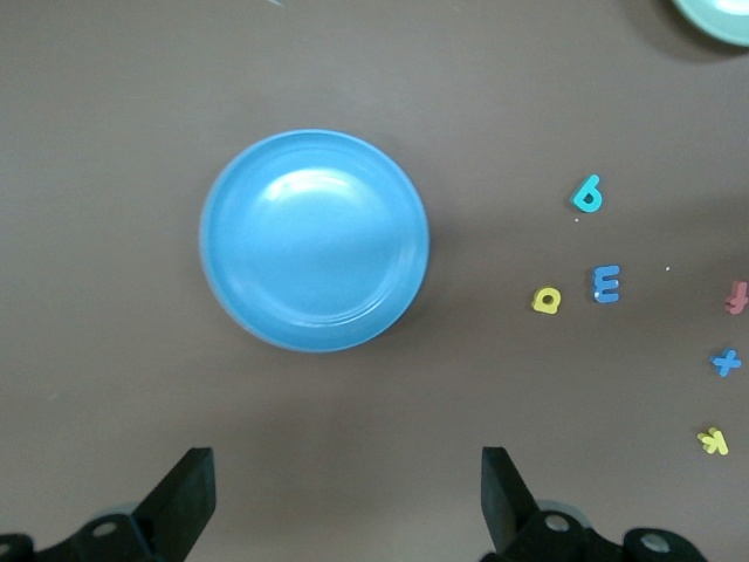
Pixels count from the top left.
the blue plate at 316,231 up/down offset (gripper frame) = 0.090 m up
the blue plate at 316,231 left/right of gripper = left
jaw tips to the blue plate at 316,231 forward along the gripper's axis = 0.257 m
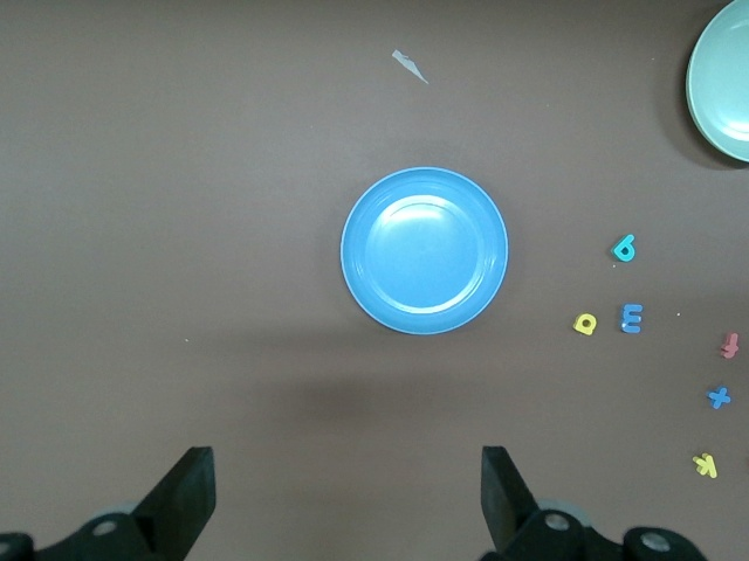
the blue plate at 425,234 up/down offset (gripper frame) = 0.090 m up
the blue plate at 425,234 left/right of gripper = right
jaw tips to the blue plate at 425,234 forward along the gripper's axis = 0.394 m
